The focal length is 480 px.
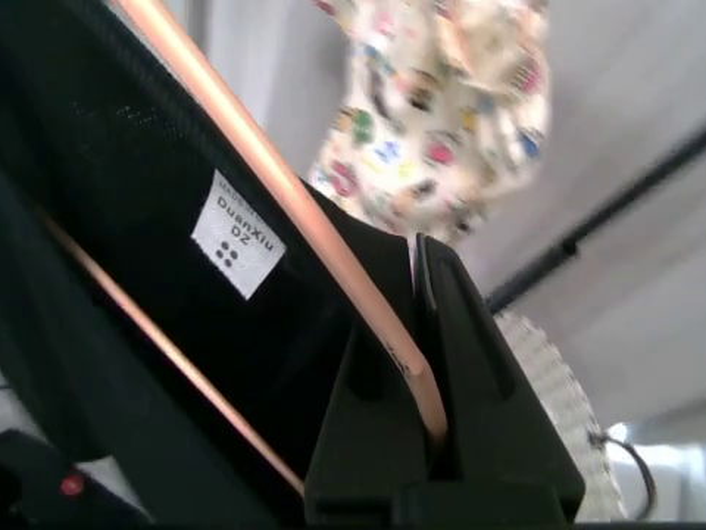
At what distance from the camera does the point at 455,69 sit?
1.311 ft

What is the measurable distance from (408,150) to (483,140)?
0.461ft

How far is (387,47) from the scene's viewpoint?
19.61 inches

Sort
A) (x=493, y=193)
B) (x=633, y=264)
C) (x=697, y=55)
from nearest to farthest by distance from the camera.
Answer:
1. (x=493, y=193)
2. (x=697, y=55)
3. (x=633, y=264)

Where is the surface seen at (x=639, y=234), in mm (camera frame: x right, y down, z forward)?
(493, -52, 796)

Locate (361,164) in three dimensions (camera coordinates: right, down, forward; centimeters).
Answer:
(1.0, -12.5, 59.0)

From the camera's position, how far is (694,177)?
0.680m

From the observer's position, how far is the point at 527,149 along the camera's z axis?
35.4cm

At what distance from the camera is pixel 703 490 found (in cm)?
126.4

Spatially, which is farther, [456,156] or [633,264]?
[633,264]

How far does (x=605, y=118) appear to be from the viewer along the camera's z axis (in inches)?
28.47

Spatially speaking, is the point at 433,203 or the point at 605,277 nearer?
the point at 433,203

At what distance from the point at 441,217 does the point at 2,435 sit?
746 millimetres

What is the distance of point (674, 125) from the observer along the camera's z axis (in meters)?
0.675

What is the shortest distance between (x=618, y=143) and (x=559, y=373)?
1.367 ft

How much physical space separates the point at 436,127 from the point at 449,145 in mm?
28

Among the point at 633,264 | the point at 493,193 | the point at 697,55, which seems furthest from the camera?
the point at 633,264

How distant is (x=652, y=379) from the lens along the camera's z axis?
1.058 meters

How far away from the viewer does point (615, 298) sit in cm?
92.1

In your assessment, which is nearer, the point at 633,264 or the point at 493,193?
the point at 493,193

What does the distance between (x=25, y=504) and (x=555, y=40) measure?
104.7 centimetres

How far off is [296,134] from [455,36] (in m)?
0.731

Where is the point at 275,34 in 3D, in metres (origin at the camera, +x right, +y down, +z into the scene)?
(-0.148, -0.444, 0.918)
